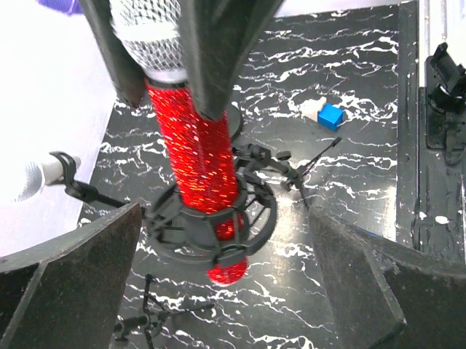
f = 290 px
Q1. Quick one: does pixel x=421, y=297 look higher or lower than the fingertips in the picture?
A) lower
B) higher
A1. A) lower

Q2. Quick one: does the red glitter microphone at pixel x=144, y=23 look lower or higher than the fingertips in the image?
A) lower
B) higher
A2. B) higher

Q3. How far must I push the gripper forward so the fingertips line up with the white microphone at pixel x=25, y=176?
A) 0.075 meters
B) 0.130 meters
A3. A) 0.075 meters

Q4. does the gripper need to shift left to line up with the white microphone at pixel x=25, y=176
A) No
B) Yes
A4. B) Yes

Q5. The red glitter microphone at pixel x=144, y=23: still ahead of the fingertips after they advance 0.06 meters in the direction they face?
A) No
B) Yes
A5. A) No

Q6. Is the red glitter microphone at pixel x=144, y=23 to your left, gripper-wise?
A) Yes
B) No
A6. A) Yes

